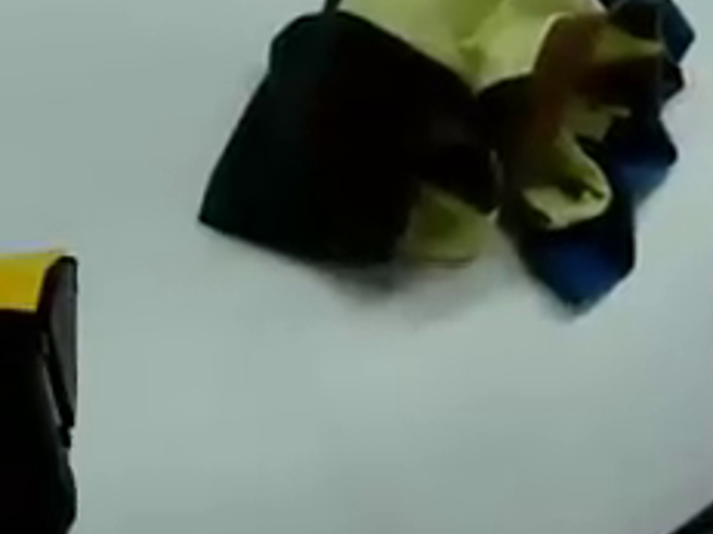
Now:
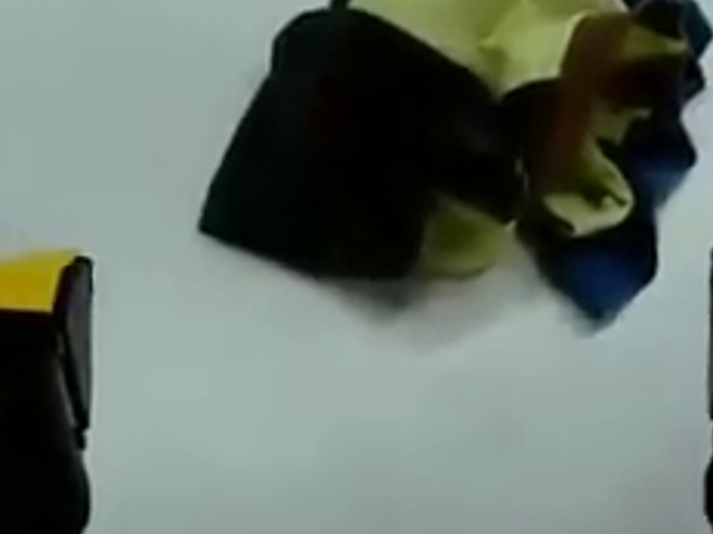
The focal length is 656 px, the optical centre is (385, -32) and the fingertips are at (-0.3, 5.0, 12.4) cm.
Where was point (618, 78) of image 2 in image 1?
[594, 77]
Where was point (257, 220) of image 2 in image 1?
[255, 213]
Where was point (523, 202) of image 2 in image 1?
[498, 192]
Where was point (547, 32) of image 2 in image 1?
[523, 32]
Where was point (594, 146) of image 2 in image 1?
[572, 141]
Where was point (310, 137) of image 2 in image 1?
[307, 136]
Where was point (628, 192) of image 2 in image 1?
[606, 187]
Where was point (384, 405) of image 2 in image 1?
[371, 386]
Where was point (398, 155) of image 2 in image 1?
[385, 150]
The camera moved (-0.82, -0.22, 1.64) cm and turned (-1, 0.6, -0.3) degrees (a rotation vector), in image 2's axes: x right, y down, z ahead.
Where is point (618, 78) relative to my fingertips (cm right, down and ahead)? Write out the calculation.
Match in image 1: (594, 77)
Lens distortion: too large to triangulate
Depth ≈ 25.3 cm
Right of the camera ≈ 9.5 cm
Down from the camera ≈ 4.5 cm
From the fingertips = (right, down, depth) - fingertips = (9.5, 4.5, 25.3) - (-0.3, 5.0, 12.4) = (9.8, -0.5, 12.9) cm
Is that point where the fingertips would close? no
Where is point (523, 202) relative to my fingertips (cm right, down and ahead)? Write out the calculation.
Match in image 1: (498, 192)
Lens distortion: large, but it mostly cancels out here
Without the rotation = (498, 192) rotated by (1, -0.6, 0.3) degrees = (489, 179)
Parallax in x = 489 - 523 = -34 px
Pixels from centre = 489 - 385 = 104 px
Depth = (focal length * move right - pixels from centre * move ahead) / parallax = (656 * (-0.82) - 104 * 1.64) / (-34) = (-537.92 - 170.56) / (-34) = -708.48 / (-34) = 20.8 cm
Right of the camera ≈ 4.7 cm
Down from the camera ≈ 7.9 cm
From the fingertips = (right, down, depth) - fingertips = (4.7, 7.9, 20.8) - (-0.3, 5.0, 12.4) = (5.0, 2.9, 8.4) cm
Is that point where the fingertips would close? no
